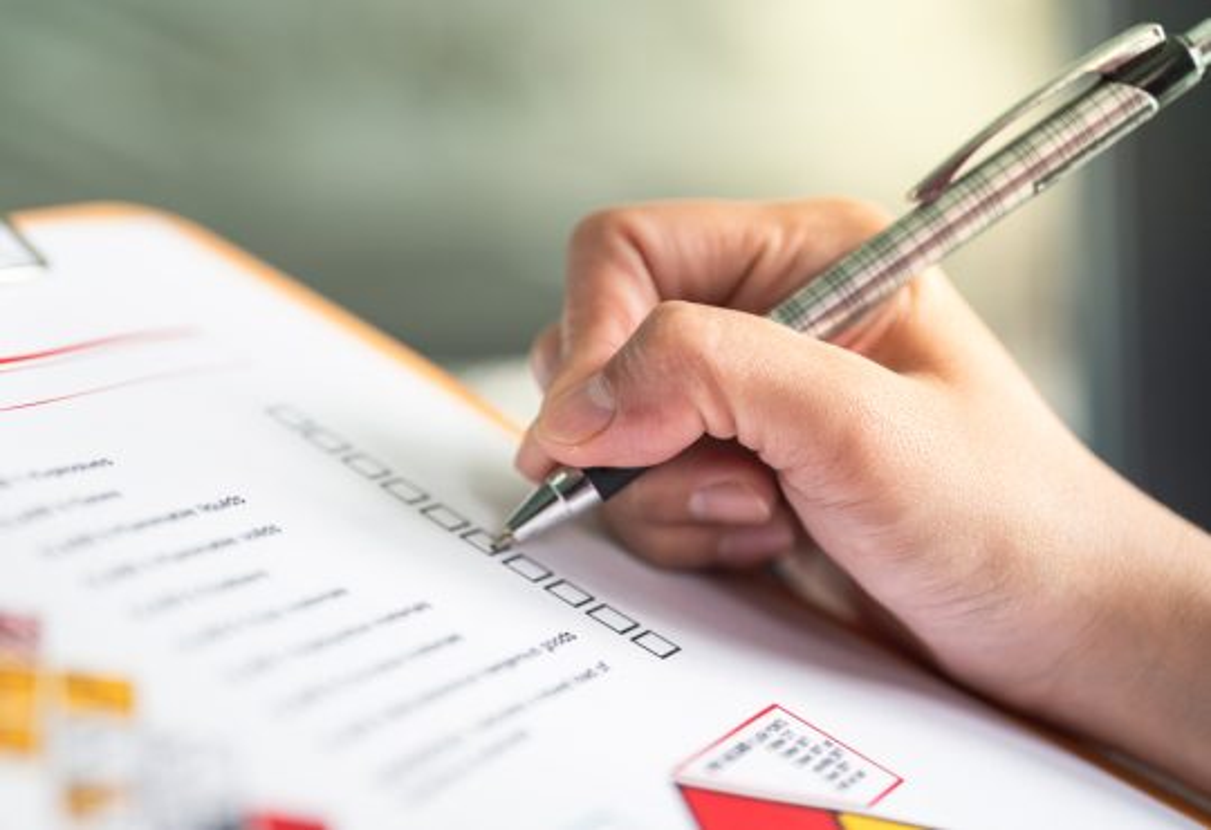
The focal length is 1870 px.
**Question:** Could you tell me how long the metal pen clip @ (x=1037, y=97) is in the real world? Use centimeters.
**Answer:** Approx. 4.2 centimetres.

